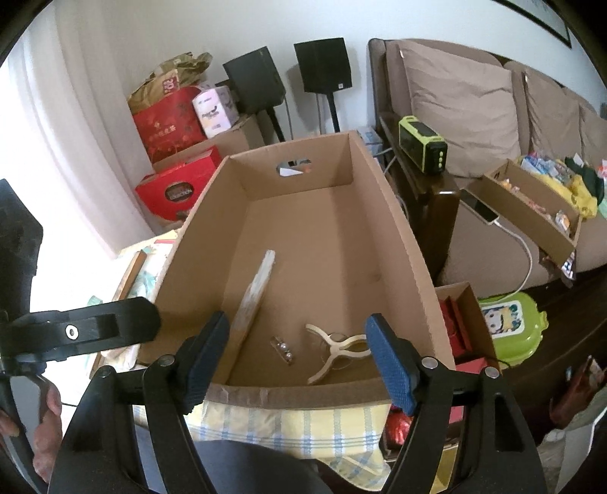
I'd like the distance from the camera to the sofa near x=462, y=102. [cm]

52.8 centimetres

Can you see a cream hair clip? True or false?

true

